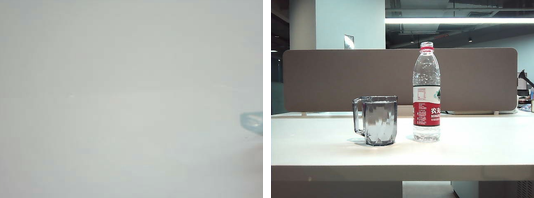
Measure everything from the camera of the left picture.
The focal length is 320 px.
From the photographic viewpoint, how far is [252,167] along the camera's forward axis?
0.27 m

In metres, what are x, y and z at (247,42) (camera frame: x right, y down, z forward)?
(0.163, -0.079, 0.441)

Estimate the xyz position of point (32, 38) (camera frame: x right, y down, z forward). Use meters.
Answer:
(-0.131, -0.080, 0.422)

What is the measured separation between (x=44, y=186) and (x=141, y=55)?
0.21m

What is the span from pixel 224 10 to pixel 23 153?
1.329ft

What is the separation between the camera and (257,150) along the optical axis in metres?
0.28

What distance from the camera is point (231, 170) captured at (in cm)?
26.2

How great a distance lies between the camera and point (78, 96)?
332 mm

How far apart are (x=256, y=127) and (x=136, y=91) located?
12.6 cm

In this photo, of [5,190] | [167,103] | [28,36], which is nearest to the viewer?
[5,190]

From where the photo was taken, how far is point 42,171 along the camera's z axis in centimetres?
25.6

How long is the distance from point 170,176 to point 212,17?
1.070ft

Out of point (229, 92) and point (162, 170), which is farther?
point (229, 92)

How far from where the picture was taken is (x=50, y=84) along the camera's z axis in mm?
345

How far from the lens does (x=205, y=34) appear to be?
45.5 cm

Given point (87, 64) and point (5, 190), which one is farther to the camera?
point (87, 64)

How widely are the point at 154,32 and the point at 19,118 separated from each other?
0.765ft

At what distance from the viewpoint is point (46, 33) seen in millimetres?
436

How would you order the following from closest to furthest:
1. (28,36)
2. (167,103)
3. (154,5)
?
(167,103), (28,36), (154,5)

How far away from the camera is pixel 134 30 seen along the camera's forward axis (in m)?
0.46

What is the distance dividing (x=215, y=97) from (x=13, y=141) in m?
0.21

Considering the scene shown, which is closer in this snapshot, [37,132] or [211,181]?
[211,181]

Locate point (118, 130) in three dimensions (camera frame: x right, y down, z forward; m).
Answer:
(-0.012, 0.029, 0.295)
